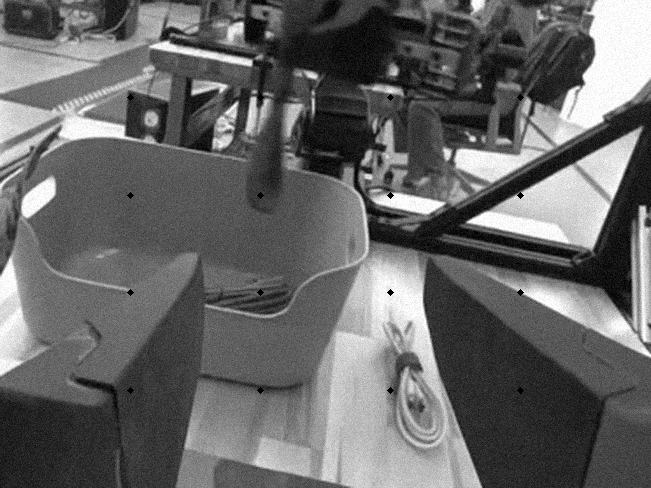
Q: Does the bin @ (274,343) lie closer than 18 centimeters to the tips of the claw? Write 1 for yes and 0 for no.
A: 0
